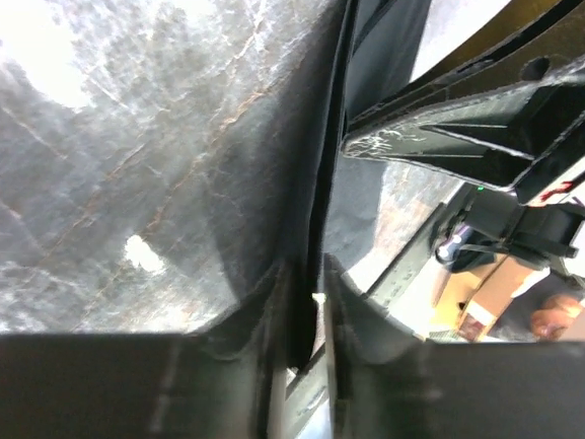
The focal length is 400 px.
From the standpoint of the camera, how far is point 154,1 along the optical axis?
89 mm

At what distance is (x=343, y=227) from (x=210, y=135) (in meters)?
0.109

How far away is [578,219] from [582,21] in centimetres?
38.8

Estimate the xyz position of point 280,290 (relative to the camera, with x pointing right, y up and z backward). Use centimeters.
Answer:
(-0.3, -1.9, -10.8)

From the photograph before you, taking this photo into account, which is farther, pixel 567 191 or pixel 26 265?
pixel 567 191

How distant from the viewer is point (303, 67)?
140 millimetres

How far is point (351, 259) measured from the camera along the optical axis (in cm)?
24.2

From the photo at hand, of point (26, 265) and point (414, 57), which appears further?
point (414, 57)

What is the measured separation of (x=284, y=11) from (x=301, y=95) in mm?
33

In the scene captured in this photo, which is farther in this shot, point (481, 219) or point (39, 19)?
point (481, 219)

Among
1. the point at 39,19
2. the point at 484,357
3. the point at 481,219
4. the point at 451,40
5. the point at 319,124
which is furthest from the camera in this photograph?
the point at 481,219

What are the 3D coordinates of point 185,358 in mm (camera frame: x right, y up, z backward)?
(-9, -12, -35)

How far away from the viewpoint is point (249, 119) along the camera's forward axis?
131mm

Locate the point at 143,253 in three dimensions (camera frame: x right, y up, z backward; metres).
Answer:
(-0.045, -0.011, -0.124)

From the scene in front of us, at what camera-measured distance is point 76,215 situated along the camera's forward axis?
0.100 m

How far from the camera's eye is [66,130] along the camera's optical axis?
0.088 m

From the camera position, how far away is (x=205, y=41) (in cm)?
10.4

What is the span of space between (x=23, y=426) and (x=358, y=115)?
0.162 meters

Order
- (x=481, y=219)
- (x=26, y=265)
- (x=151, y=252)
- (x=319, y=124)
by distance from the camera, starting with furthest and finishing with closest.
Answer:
(x=481, y=219) → (x=319, y=124) → (x=151, y=252) → (x=26, y=265)

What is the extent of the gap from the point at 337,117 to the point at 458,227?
41.9cm

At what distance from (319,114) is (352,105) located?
0.74 inches

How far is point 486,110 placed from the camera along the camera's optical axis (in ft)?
0.498

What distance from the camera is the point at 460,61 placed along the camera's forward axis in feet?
0.492
